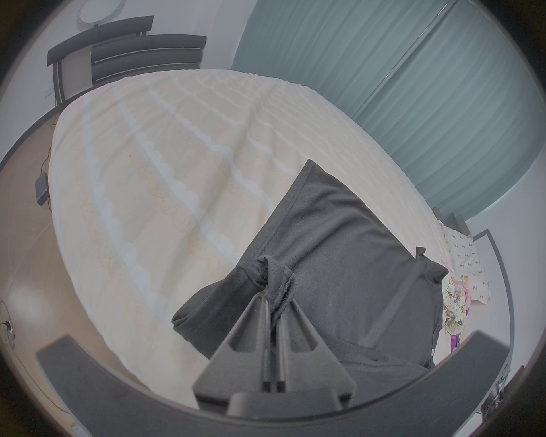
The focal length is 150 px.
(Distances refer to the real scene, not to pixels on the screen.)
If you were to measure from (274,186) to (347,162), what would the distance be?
279 mm

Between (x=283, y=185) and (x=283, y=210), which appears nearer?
(x=283, y=210)

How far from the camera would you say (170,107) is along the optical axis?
7.73 inches

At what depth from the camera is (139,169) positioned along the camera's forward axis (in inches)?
5.05

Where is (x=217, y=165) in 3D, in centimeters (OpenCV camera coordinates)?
(-6.9, -6.7, 17.2)

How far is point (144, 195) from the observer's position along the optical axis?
0.394 feet

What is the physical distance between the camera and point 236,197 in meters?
0.167

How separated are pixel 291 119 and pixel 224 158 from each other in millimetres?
278

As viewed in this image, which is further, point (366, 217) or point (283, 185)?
point (366, 217)

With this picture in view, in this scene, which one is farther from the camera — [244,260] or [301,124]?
[301,124]

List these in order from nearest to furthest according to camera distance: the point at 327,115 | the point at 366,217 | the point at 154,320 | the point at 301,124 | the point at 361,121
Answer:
the point at 154,320 < the point at 366,217 < the point at 301,124 < the point at 327,115 < the point at 361,121

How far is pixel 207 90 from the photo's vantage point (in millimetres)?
264

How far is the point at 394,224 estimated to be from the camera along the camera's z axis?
32.0 cm

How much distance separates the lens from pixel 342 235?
0.194 meters

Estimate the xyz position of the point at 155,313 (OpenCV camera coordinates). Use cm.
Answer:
(-9.3, 7.5, 8.4)

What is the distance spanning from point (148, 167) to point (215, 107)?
0.663 feet

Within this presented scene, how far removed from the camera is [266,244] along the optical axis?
15.0 centimetres

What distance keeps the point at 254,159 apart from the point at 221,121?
0.107m

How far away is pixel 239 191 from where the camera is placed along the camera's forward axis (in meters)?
0.172

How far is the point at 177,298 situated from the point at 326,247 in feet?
0.542

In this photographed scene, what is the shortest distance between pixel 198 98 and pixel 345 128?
2.067 ft

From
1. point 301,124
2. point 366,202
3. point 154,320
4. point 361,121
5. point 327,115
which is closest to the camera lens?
point 154,320

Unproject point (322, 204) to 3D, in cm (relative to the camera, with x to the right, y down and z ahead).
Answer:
(7.0, -2.0, 20.3)
